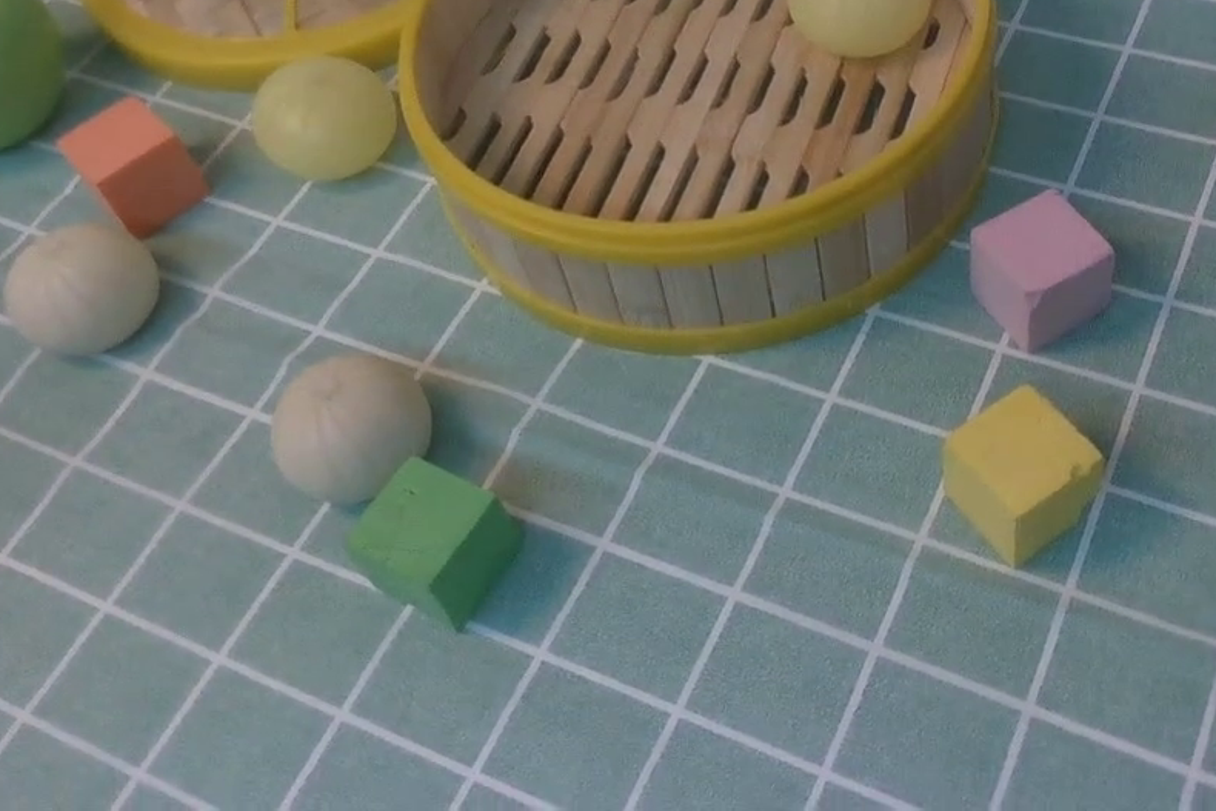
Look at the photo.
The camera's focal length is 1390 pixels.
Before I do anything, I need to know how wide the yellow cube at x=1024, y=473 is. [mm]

Around 46 mm

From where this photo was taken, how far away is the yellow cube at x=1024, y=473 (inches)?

Around 16.4 in

